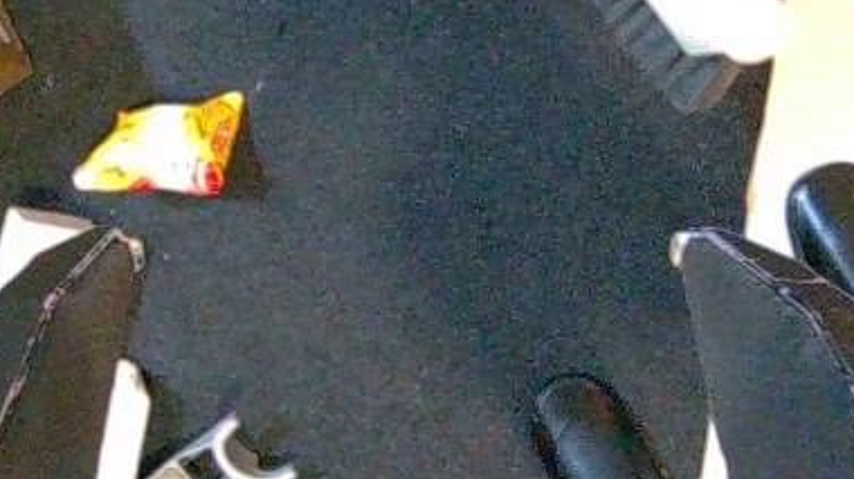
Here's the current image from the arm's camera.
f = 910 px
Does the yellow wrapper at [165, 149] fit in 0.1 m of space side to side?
yes
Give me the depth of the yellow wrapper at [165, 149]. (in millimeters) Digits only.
651
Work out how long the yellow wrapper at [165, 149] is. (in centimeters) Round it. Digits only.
10
